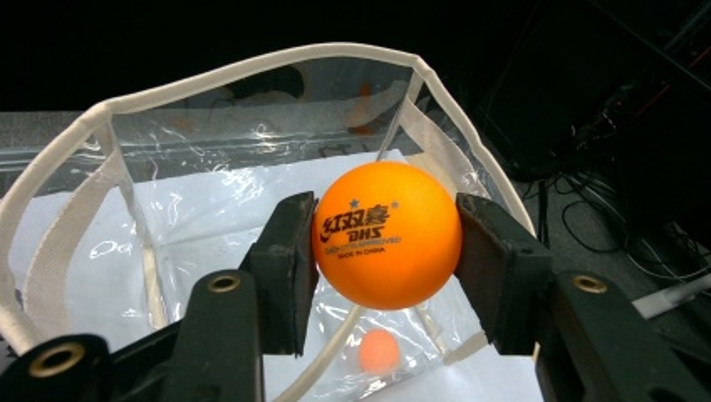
The offset in depth of the spot at pixel (527, 71) relative to the spot at pixel (518, 382) is 90.4 centimetres.
The offset in depth of the spot at pixel (123, 104) relative to the orange ping-pong ball near (386, 235) is 12.0 centimetres.
The offset in depth of the spot at pixel (601, 54) relative to the spot at pixel (56, 146) is 100.3 centimetres.
The offset in depth of the spot at pixel (634, 228) relative to the spot at pixel (611, 24) is 51.6 centimetres.
In the real scene, the spot at pixel (527, 71) and the orange ping-pong ball near (386, 235) are separated by 141.9 centimetres, point to point.
